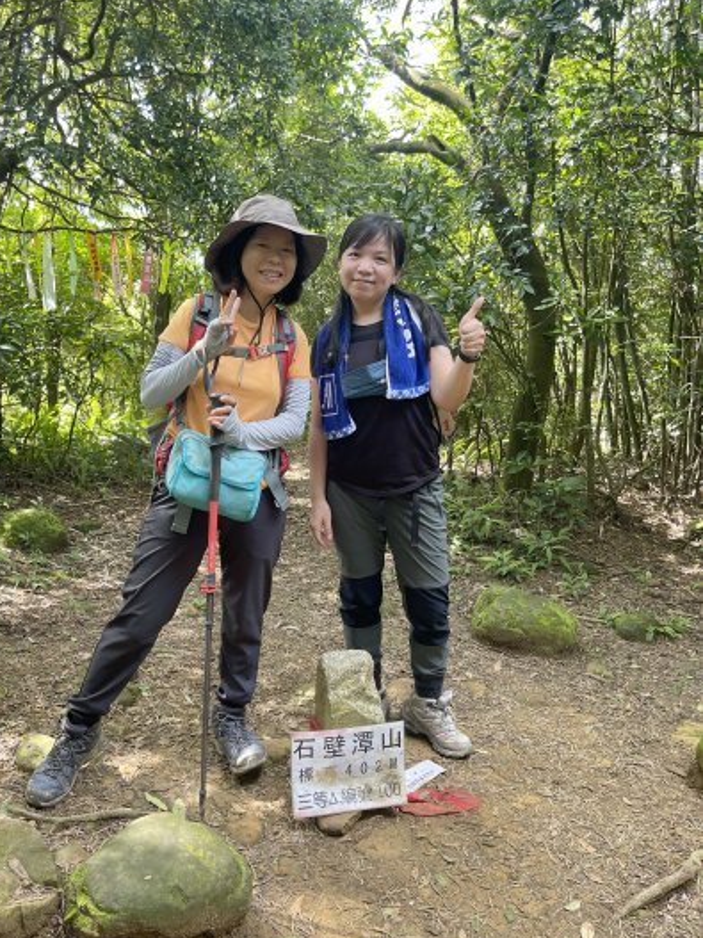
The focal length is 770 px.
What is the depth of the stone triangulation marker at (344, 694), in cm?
280.5
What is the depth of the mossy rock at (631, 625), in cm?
454.3
